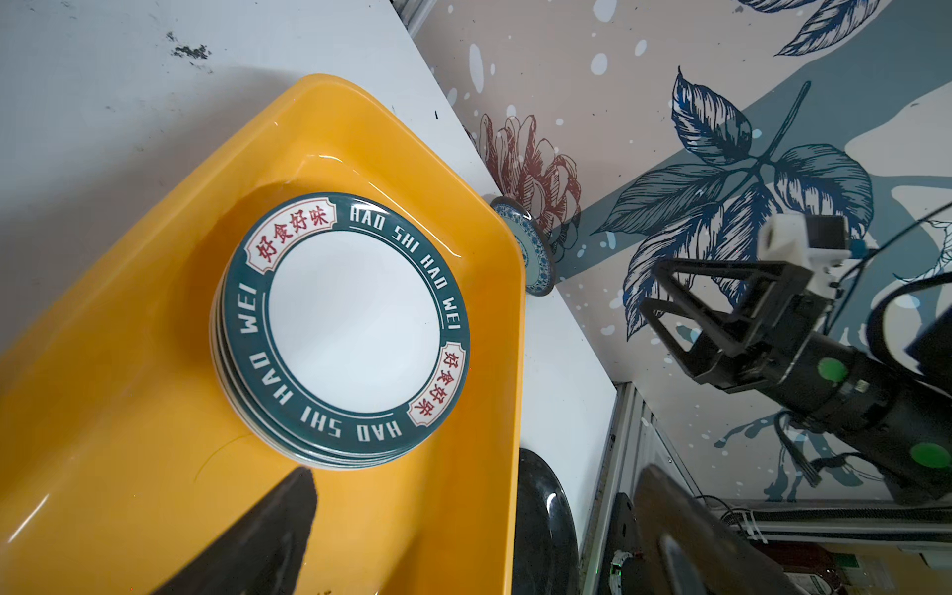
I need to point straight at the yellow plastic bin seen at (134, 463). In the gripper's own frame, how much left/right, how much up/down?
0.168 metres left; 0.058 metres down

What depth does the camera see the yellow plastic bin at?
0.165 metres

